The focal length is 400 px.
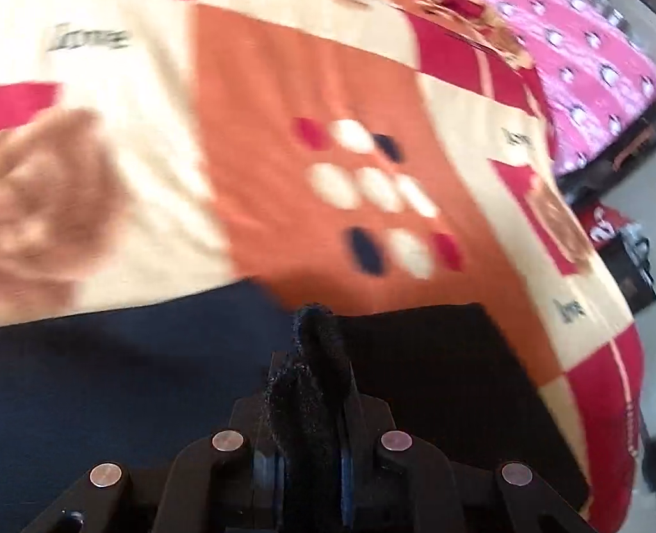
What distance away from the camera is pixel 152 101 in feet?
0.707

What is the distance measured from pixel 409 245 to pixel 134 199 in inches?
6.80

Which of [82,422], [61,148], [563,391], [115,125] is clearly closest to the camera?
[82,422]

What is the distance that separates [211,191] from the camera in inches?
8.13

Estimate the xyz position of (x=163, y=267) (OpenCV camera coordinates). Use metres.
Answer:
(-0.075, 0.000, 0.170)

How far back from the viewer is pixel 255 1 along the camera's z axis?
0.283 metres

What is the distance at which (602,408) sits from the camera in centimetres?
28.3

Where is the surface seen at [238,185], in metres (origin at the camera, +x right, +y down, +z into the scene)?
(-0.051, -0.046, 0.218)

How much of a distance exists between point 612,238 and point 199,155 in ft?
5.924

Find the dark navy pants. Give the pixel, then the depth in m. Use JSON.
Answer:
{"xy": [24, 431], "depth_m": 0.088}

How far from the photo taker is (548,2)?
774mm

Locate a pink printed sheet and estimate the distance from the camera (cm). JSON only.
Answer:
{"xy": [556, 27], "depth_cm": 77.7}

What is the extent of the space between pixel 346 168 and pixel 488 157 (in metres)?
0.229

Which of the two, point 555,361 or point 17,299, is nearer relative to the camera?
point 17,299

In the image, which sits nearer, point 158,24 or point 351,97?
point 158,24

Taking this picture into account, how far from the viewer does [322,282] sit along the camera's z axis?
0.690 ft

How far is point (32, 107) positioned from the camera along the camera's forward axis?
0.565 ft

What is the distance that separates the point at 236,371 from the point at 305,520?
0.070 metres

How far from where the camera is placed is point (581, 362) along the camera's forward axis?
29.8 cm

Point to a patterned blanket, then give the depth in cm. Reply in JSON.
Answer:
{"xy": [159, 66], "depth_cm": 22.6}
